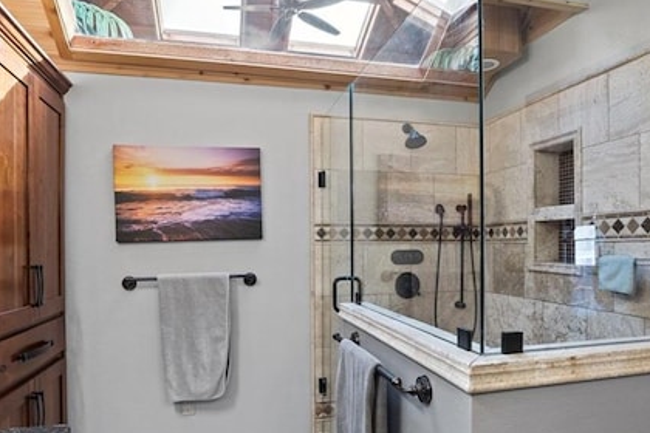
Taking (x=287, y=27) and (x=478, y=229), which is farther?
(x=287, y=27)

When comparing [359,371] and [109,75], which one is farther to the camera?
[109,75]

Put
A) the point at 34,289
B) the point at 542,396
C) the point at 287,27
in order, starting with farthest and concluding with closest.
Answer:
the point at 287,27 > the point at 34,289 > the point at 542,396

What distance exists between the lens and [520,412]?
1.04m

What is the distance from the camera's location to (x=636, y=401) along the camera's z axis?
112 centimetres

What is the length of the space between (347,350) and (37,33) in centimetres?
210

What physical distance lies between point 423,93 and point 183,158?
132 centimetres

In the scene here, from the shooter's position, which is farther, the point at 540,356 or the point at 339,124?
the point at 339,124

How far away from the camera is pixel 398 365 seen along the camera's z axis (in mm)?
1439

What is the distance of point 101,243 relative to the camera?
8.18ft

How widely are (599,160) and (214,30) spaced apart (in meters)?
1.99

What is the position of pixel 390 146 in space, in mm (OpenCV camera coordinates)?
(358, -372, 2519)

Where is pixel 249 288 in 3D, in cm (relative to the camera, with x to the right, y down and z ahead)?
(-42, 41, 263)

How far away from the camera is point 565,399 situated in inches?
42.1

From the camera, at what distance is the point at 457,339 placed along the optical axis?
3.98 feet

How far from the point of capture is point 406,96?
8.24ft

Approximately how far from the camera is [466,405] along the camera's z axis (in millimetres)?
1032

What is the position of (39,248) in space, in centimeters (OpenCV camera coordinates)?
(-125, 15, 209)

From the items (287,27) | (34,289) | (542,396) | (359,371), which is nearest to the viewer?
(542,396)

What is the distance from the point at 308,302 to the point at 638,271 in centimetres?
164

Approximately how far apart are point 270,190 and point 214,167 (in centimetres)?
33

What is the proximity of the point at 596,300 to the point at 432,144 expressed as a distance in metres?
1.06

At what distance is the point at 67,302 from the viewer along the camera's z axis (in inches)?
96.0
